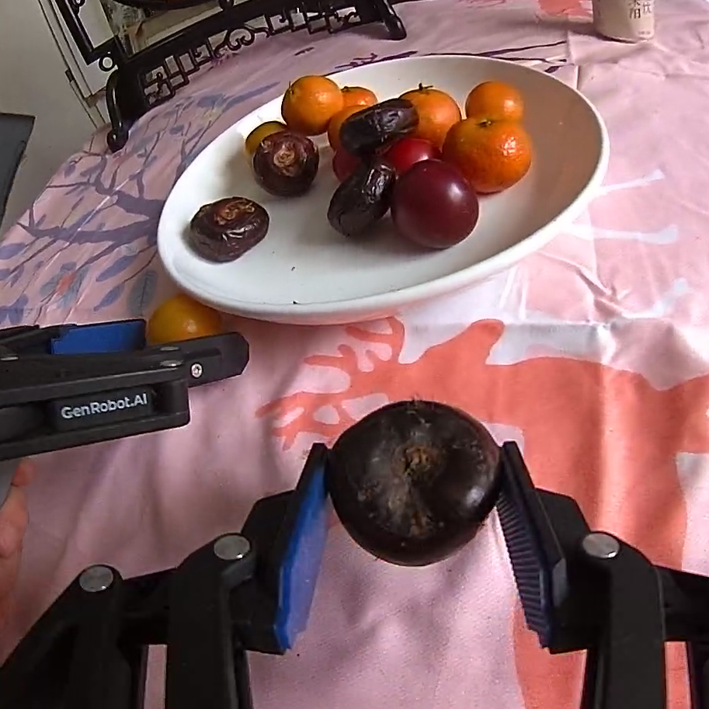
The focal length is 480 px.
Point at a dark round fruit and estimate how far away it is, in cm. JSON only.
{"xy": [415, 493], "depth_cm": 10.3}
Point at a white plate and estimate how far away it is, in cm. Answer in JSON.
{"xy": [550, 116], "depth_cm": 25.6}
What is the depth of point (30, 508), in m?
0.18
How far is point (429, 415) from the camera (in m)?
0.12
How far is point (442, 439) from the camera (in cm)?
11.1
